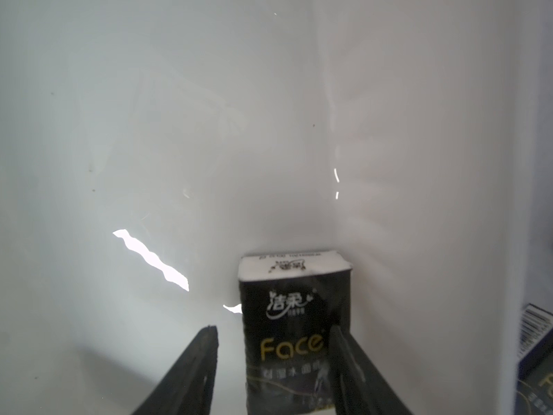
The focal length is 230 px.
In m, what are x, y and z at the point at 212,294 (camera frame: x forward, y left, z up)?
(0.114, 0.032, -0.040)

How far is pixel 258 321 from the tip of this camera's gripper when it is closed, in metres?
0.015

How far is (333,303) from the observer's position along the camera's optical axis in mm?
92

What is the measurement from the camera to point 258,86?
0.097 meters

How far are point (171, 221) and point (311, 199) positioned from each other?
6.4 cm

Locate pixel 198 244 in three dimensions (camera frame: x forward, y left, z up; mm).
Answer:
(108, 36, -16)

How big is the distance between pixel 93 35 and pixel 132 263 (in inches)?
3.39

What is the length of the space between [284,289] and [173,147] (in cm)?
7.1

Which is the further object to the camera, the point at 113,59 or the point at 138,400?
the point at 138,400

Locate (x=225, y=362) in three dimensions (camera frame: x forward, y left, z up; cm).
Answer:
(12.1, 2.6, -7.5)

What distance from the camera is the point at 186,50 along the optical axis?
0.091m

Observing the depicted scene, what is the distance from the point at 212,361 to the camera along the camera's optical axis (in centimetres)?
8.7

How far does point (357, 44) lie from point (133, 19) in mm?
89

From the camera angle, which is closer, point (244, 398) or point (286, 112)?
point (286, 112)

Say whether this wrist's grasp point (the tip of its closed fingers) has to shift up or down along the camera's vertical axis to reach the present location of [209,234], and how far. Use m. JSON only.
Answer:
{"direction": "up", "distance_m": 0.039}

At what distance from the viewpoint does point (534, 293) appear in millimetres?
136

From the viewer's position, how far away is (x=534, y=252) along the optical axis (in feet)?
0.428

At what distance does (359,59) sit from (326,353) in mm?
114

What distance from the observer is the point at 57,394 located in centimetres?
11.4

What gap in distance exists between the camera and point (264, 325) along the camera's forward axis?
3.46 inches

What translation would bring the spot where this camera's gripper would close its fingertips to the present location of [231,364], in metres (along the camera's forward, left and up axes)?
(0.027, 0.024, -0.026)

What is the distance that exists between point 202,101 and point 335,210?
74 millimetres

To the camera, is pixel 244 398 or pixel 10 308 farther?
pixel 244 398

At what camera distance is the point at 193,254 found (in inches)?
4.27

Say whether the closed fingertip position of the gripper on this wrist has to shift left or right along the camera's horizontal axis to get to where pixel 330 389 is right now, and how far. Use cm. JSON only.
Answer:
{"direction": "right", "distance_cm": 2.2}
